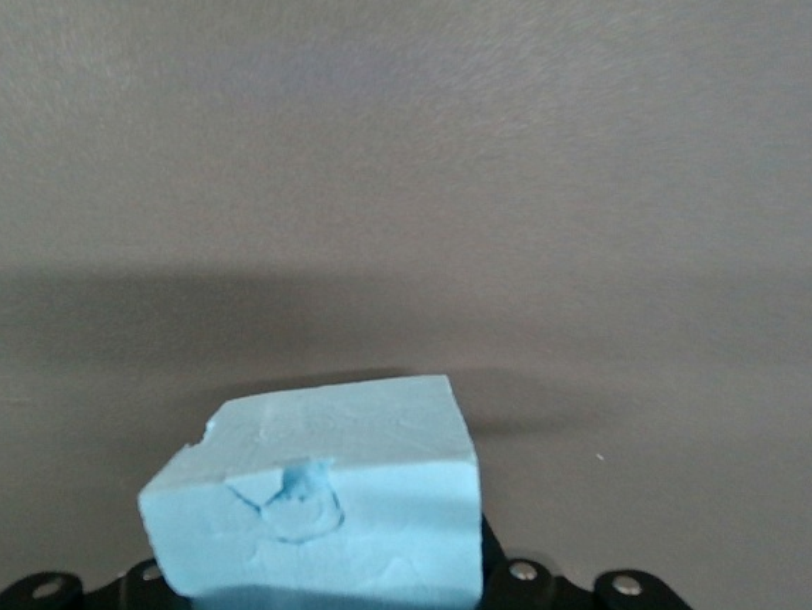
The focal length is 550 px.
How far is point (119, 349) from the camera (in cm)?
18.0
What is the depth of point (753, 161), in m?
0.168
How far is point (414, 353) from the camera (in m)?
0.182
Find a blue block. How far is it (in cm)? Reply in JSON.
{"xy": [322, 485], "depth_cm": 9.9}
